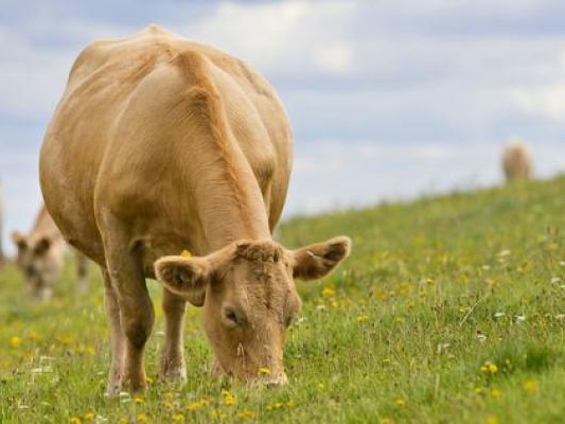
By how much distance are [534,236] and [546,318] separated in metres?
12.4

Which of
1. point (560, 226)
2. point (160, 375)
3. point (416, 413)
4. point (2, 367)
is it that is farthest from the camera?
point (560, 226)

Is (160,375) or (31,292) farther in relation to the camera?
(31,292)

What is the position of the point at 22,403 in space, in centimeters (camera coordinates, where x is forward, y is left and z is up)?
(1605, 179, -132)

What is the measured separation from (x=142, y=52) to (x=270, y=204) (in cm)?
170

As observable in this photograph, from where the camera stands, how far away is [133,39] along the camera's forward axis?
19876 millimetres

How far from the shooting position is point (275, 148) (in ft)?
59.0

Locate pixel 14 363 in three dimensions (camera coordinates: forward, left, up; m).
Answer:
(22.53, 2.59, -1.46)

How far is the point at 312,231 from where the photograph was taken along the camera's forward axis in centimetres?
4516

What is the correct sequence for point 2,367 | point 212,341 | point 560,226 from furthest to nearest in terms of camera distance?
1. point 560,226
2. point 2,367
3. point 212,341

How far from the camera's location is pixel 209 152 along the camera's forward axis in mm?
15024

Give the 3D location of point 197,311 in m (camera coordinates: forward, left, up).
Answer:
(25.92, 0.94, -1.10)

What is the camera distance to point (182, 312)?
1834cm

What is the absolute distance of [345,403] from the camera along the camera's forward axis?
1264 centimetres

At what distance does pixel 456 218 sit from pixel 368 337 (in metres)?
23.0

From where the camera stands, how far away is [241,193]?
47.9 ft

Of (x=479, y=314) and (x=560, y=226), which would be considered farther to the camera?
(x=560, y=226)

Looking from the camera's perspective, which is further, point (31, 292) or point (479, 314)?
point (31, 292)

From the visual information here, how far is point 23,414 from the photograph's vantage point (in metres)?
15.1

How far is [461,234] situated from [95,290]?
10725 mm

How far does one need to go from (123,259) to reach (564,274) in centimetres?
443

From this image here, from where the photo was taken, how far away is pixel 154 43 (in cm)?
1859

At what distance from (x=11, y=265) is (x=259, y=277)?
170 feet
